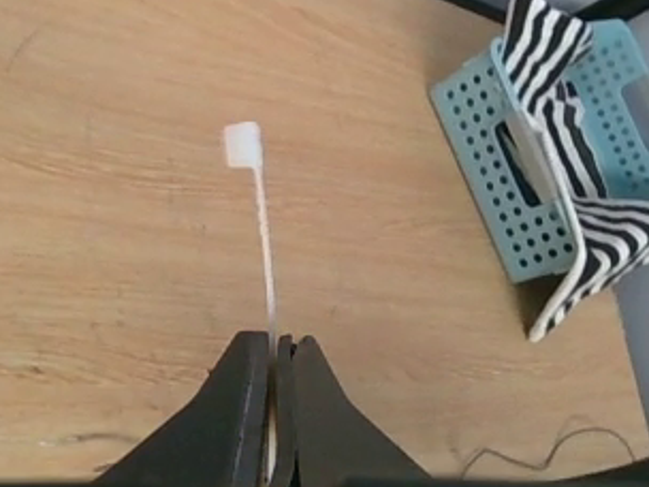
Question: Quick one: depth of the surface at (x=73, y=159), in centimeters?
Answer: 49.1

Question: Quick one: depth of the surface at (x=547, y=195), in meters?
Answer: 0.704

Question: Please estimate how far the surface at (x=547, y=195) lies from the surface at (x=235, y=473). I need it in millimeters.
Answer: 654

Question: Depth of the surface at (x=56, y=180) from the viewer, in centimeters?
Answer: 47.8

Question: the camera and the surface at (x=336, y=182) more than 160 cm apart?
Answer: No

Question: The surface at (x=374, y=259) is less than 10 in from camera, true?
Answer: No

